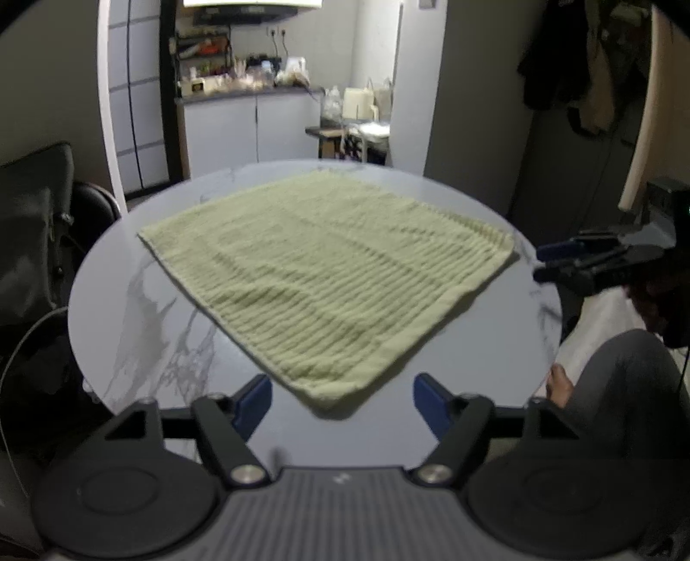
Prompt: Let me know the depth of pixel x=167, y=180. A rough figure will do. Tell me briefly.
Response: Estimated at 86 in.

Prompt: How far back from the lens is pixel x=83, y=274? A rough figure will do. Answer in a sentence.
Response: It's 10 in away.

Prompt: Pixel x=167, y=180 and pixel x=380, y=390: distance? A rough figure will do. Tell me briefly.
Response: Roughly 105 in.

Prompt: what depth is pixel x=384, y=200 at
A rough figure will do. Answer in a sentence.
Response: The depth is 16 in.

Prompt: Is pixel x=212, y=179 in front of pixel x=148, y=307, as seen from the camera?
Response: No.

